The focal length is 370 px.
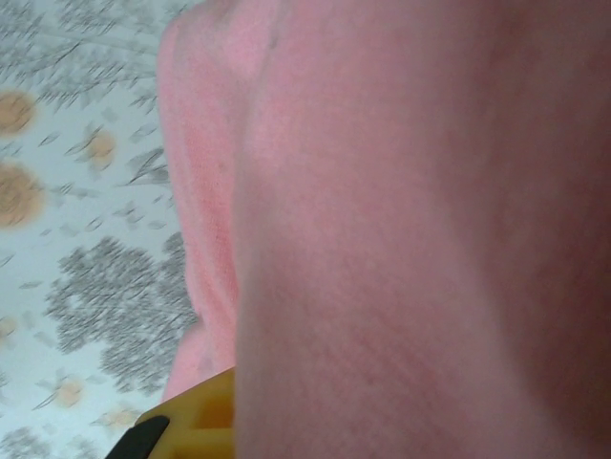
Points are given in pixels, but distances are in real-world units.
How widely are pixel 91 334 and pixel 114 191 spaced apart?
0.07m

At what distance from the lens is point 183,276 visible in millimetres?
177

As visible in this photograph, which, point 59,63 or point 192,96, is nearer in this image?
point 192,96

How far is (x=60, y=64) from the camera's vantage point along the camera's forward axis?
0.566ft

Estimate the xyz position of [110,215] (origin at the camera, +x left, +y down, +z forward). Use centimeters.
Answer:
(9.4, -0.6, 17.5)

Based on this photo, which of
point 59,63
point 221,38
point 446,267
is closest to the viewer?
point 446,267

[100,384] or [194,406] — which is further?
[100,384]

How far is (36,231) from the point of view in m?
0.17

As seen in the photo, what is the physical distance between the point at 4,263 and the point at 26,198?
33 mm

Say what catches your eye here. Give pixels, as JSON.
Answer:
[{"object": "pink t-shirt", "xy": [410, 229]}]

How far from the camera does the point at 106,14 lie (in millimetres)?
173

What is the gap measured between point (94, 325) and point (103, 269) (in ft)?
0.09

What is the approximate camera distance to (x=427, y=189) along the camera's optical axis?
6.9 cm

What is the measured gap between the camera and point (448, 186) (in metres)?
0.07

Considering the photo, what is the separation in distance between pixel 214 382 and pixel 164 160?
12.8 cm

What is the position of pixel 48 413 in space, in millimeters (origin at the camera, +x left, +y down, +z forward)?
(125, 89, 177)

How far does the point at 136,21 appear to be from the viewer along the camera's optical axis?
0.17 meters

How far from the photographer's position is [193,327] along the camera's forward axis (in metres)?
0.18
